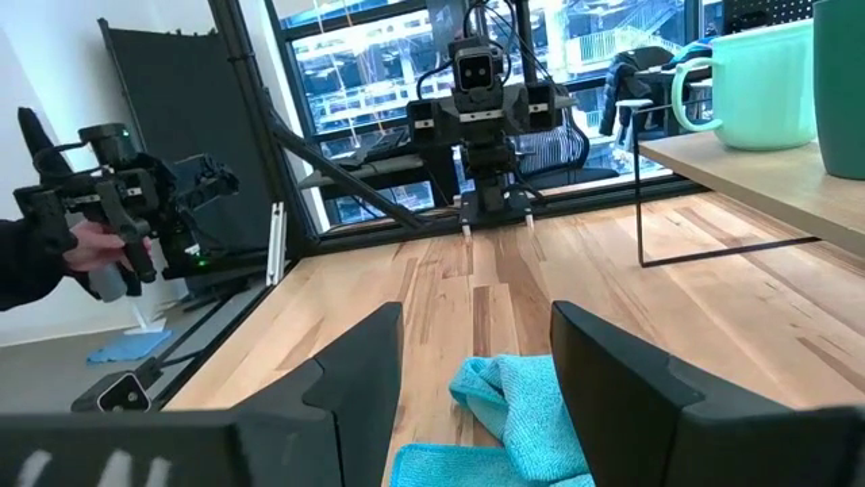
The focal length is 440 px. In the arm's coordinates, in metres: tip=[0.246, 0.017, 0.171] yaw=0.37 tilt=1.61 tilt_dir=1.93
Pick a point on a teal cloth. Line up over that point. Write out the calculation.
Teal cloth: at (503, 386)
Where the gripper would land: below the image
Gap right in the image ≈ 0.008 m
Gap up in the image ≈ 0.142 m
Image right, in the arm's axes = (cos(yaw), sin(yaw)) = (cos(0.37), sin(0.37)) = (0.932, 0.362)
Image up, in the arm's axes = (-sin(yaw), cos(yaw)) = (-0.362, 0.932)
Move = gap right × image right + gap up × image up = 0.008 × (0.932, 0.362) + 0.142 × (-0.362, 0.932) = (-0.044, 0.135) m
New position = tip + move = (0.246, 0.017) + (-0.044, 0.135) = (0.202, 0.152) m
Distance to move = √((-0.044)² + 0.135²) = 0.142 m
Lined up before the move (within 0.02 m)? 0.142 ≥ 0.02, so no
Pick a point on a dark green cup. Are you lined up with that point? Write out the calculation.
Dark green cup: at (842, 42)
Where the gripper would land: below the image
Gap right in the image ≈ 0.224 m
Gap up in the image ≈ 0.168 m
Image right, in the arm's axes = (cos(yaw), sin(yaw)) = (cos(0.37), sin(0.37)) = (0.932, 0.362)
Image up, in the arm's axes = (-sin(yaw), cos(yaw)) = (-0.362, 0.932)
Move = gap right × image right + gap up × image up = 0.224 × (0.932, 0.362) + 0.168 × (-0.362, 0.932) = (0.148, 0.238) m
New position = tip + move = (0.246, 0.017) + (0.148, 0.238) = (0.394, 0.255) m
Distance to move = √(0.148² + 0.238²) = 0.280 m
Lined up (within 0.02 m)? 0.280 ≥ 0.02, so no
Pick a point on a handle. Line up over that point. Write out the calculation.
Handle: at (704, 61)
Where the gripper would land: below the image
Gap right in the image ≈ 0.215 m
Gap up in the image ≈ 0.284 m
Image right, in the arm's axes = (cos(yaw), sin(yaw)) = (cos(0.37), sin(0.37)) = (0.932, 0.362)
Image up, in the arm's axes = (-sin(yaw), cos(yaw)) = (-0.362, 0.932)
Move = gap right × image right + gap up × image up = 0.215 × (0.932, 0.362) + 0.284 × (-0.362, 0.932) = (0.098, 0.343) m
New position = tip + move = (0.246, 0.017) + (0.098, 0.343) = (0.344, 0.360) m
Distance to move = √(0.098² + 0.343²) = 0.357 m
Lined up before the move (within 0.02 m)? 0.357 ≥ 0.02, so no
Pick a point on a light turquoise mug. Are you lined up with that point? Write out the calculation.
Light turquoise mug: at (761, 61)
Where the gripper would land: below the image
Gap right in the image ≈ 0.238 m
Gap up in the image ≈ 0.252 m
Image right, in the arm's axes = (cos(yaw), sin(yaw)) = (cos(0.37), sin(0.37)) = (0.932, 0.362)
Image up, in the arm's axes = (-sin(yaw), cos(yaw)) = (-0.362, 0.932)
Move = gap right × image right + gap up × image up = 0.238 × (0.932, 0.362) + 0.252 × (-0.362, 0.932) = (0.131, 0.321) m
New position = tip + move = (0.246, 0.017) + (0.131, 0.321) = (0.377, 0.338) m
Distance to move = √(0.131² + 0.321²) = 0.347 m
Lined up (within 0.02 m)? 0.347 ≥ 0.02, so no
